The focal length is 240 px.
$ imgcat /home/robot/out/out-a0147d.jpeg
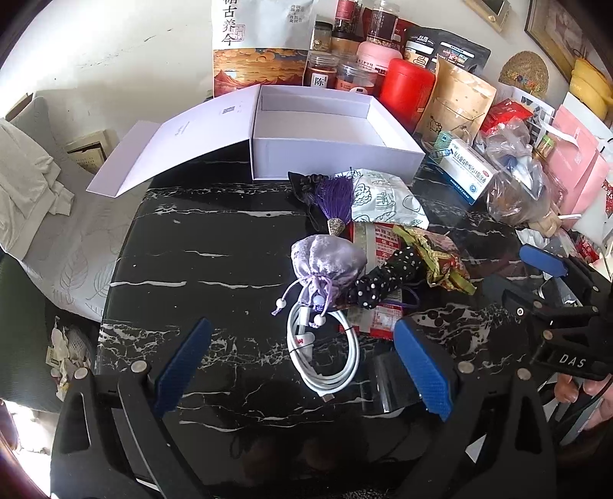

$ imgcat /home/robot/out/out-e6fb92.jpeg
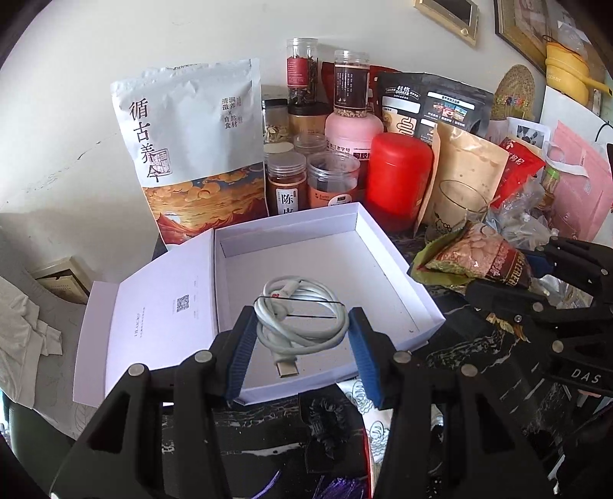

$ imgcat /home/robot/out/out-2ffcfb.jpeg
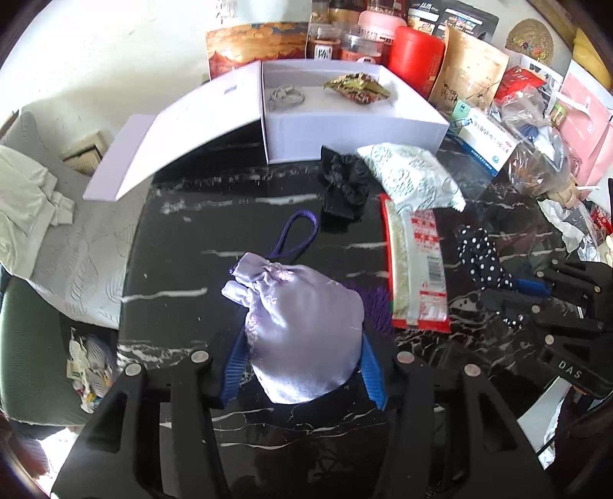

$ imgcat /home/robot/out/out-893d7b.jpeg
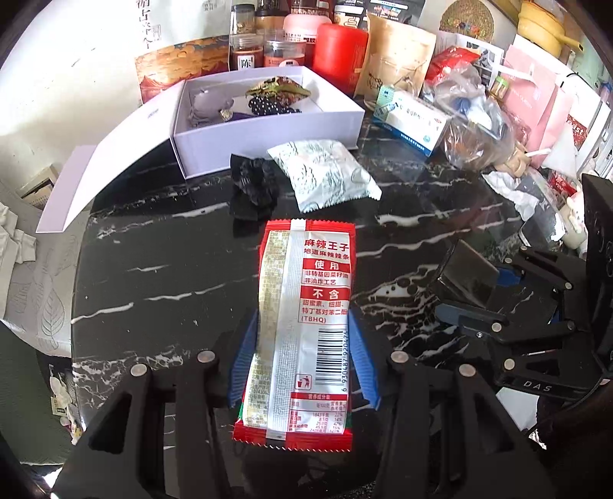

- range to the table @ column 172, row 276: 18.1 centimetres.
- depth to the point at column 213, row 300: 17.5 centimetres.
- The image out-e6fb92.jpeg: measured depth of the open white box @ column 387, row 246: 30.4 centimetres.
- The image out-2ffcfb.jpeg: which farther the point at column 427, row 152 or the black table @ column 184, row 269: The point at column 427, row 152.
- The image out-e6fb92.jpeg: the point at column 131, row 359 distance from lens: 21.2 centimetres.
